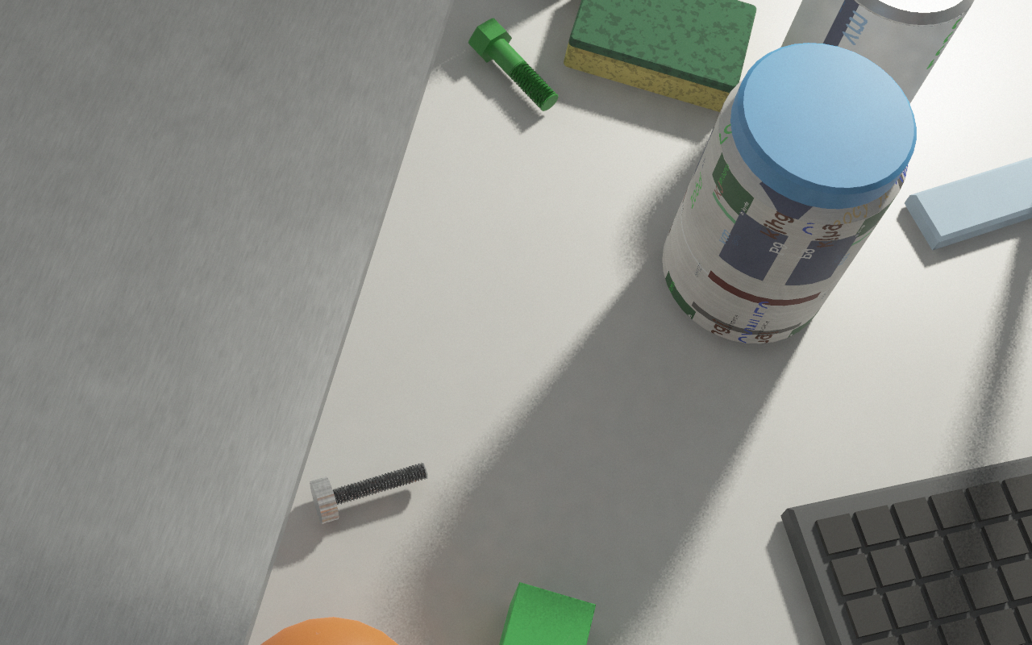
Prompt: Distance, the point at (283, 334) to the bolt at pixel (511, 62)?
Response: Roughly 26.6 in.

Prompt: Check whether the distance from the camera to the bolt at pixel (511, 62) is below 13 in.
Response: no

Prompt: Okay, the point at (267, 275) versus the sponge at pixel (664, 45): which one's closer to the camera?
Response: The sponge at pixel (664, 45) is the nearer one.

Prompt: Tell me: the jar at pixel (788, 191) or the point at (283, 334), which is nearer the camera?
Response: the jar at pixel (788, 191)

